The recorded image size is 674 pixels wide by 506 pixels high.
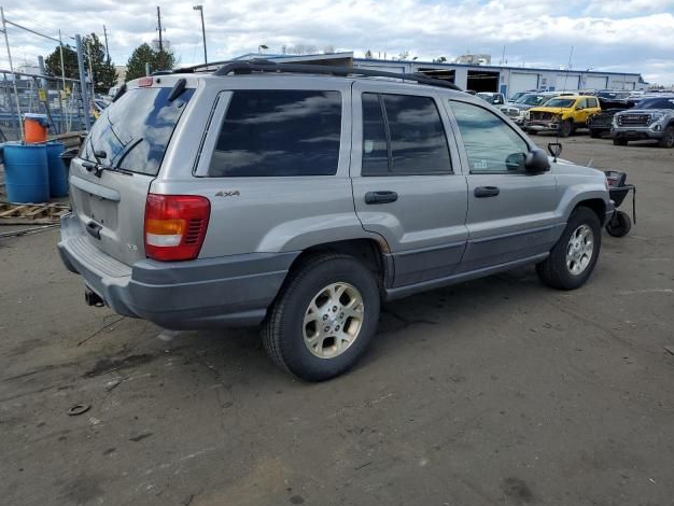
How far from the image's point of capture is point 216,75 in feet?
10.2

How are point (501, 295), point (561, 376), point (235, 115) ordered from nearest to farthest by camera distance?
1. point (235, 115)
2. point (561, 376)
3. point (501, 295)

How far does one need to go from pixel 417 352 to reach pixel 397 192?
3.90 ft

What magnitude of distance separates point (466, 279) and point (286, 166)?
1873 mm

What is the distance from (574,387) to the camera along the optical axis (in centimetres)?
352

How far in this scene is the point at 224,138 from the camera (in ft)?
9.83

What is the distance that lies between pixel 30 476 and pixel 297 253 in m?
1.73

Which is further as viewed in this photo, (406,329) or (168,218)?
(406,329)

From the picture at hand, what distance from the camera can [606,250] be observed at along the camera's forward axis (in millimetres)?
6886

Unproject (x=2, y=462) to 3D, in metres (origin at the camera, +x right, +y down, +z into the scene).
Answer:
(-1.67, 1.05, 2.76)

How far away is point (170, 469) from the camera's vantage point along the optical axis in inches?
107

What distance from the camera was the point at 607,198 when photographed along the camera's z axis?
5357 mm

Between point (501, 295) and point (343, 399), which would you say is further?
point (501, 295)

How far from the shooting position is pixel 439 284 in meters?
4.15

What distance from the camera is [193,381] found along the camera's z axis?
140 inches

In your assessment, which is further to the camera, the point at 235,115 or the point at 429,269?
the point at 429,269

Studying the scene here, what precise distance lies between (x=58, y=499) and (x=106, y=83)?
60.8 m

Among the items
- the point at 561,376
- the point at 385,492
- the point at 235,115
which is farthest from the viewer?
the point at 561,376

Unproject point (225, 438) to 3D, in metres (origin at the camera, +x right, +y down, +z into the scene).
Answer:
(-0.60, 1.00, 2.97)

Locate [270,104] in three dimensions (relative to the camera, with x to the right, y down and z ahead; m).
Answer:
(-0.38, -0.85, 3.17)

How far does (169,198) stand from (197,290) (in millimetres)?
502

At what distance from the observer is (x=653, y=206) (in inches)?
382

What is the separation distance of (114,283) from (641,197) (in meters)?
10.3
